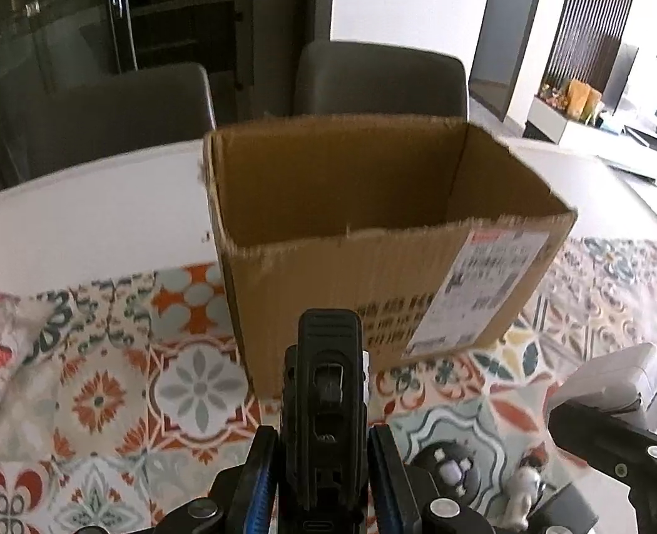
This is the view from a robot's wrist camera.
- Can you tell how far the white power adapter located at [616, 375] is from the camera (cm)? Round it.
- Approx. 11 centimetres.
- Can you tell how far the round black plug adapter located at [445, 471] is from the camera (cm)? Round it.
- Approx. 22 centimetres.
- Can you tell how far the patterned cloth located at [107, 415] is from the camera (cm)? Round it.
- Approx. 26 centimetres.
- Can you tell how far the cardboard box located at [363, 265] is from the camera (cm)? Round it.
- Approx. 20 centimetres.
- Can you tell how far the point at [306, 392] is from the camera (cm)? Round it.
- Approx. 8 centimetres.
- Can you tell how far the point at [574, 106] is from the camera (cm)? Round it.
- Approx. 209 centimetres.
